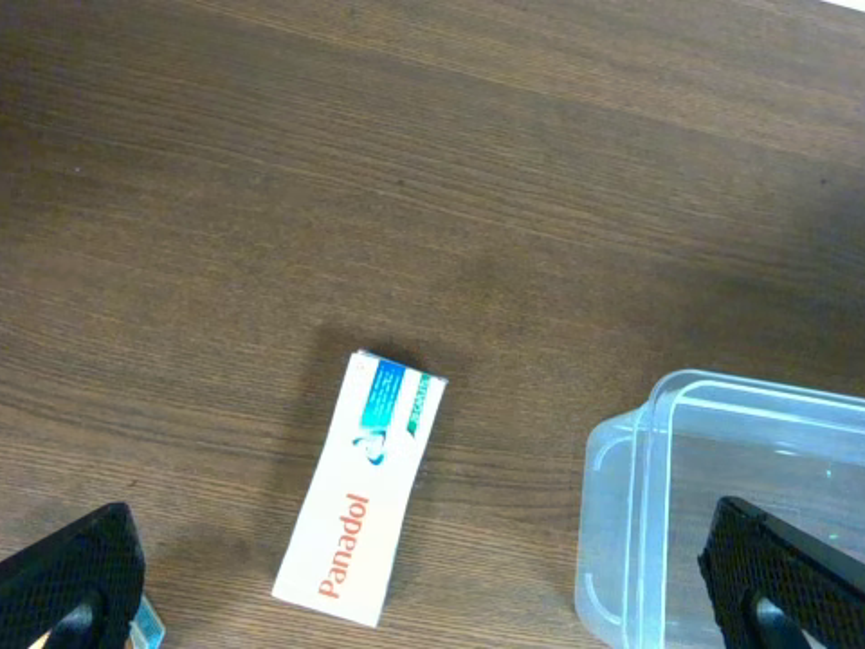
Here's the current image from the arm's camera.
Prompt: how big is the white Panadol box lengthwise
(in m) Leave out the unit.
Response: 0.121

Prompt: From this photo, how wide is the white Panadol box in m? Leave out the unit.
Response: 0.048

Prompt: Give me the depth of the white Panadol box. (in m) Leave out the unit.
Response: 0.281

